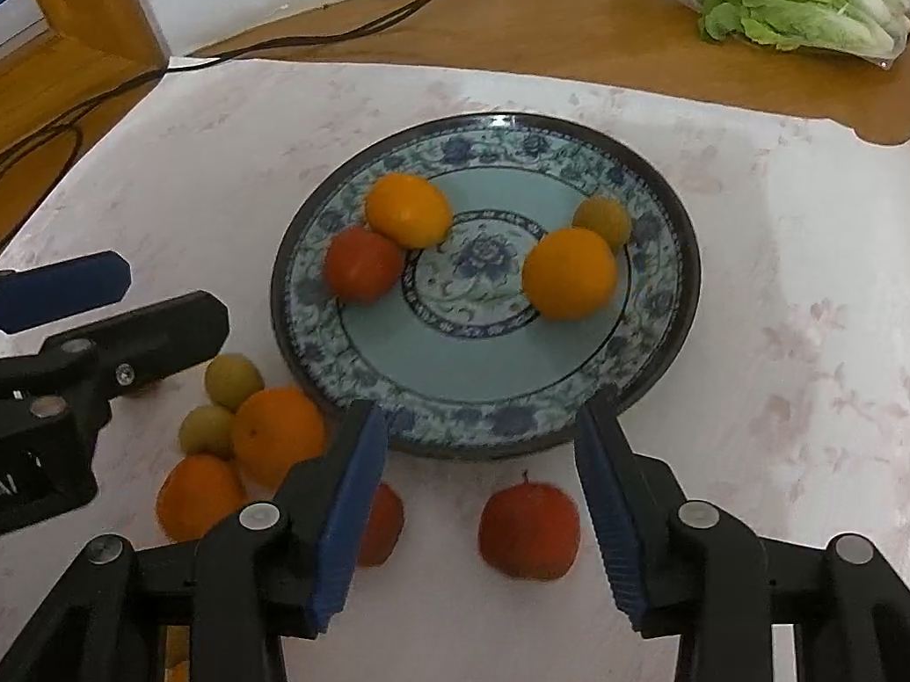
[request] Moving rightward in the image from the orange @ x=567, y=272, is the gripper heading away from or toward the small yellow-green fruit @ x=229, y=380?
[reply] away from
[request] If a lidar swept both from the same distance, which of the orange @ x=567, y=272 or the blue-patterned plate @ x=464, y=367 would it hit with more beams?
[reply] the blue-patterned plate
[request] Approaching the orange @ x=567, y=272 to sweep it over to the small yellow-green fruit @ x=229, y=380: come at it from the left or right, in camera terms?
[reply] right
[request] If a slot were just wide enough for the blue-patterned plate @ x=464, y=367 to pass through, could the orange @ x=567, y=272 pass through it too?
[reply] yes
